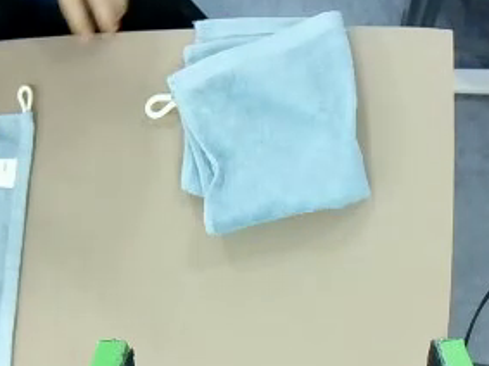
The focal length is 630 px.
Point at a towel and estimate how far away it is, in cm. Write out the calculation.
Pixel: (263, 88)
Edges: (185, 131), (355, 109)
Size in the image = √((355 − 185)² + (131 − 109)²) = 171 px
Real size ≈ 16.1 cm
Depth = focal length × real size ÷ size in the image = 630 × 16.1 ÷ 171 = 59.3 cm
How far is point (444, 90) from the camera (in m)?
0.570
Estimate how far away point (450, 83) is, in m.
0.570
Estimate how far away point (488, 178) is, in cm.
140.4
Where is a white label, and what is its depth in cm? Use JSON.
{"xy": [2, 171], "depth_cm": 64.9}
